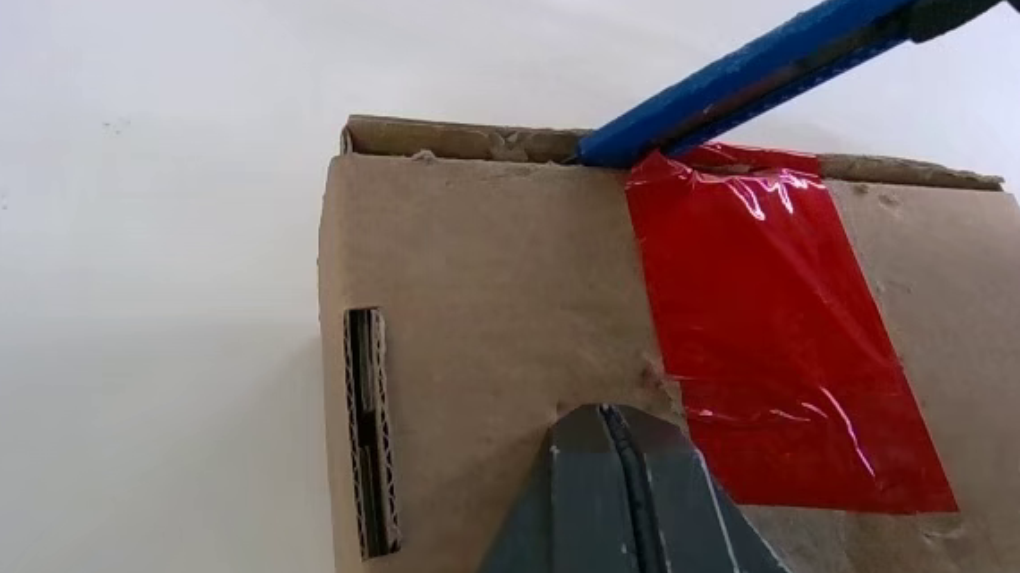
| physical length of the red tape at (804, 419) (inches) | 2.6 |
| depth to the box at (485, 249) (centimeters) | 10.9 |
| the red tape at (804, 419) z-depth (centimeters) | 11.2 |
